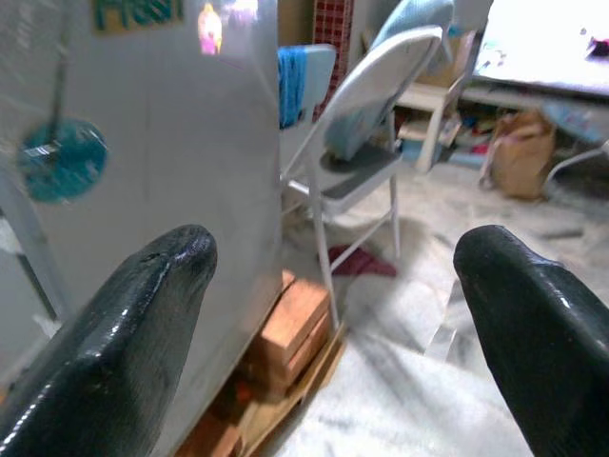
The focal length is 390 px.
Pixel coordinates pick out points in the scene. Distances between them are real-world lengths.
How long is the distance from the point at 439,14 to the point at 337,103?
0.368 metres

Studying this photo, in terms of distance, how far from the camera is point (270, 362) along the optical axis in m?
0.860

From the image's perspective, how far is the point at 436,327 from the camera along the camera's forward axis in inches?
43.55

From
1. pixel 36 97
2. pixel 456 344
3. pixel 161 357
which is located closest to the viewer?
pixel 161 357

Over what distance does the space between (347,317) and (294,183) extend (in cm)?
44.8

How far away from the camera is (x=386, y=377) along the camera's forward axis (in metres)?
0.972

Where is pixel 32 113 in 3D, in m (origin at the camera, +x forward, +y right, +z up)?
(0.289, -0.205, 0.085)

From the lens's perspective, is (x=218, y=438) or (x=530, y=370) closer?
(x=530, y=370)

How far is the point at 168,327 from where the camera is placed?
0.242ft

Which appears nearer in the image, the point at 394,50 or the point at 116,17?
the point at 116,17

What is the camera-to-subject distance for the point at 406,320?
1126mm

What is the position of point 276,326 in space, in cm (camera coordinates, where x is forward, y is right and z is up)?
(85.9, -5.9, -22.5)

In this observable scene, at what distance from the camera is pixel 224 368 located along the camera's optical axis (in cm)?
72.0

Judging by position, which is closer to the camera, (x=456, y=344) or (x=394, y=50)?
(x=394, y=50)

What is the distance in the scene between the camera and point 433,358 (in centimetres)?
102.1

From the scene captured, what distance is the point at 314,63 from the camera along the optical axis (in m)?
1.172

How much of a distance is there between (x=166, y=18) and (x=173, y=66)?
46 millimetres

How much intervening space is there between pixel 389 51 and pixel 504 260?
76.7cm

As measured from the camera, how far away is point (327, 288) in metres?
1.013

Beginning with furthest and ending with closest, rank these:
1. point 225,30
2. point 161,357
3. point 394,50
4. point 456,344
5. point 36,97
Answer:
point 456,344 > point 394,50 > point 225,30 > point 36,97 > point 161,357

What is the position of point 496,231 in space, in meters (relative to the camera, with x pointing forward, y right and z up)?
(0.092, 0.047, -0.001)

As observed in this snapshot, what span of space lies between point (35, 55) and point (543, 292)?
34.8cm

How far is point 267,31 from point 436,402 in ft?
2.894
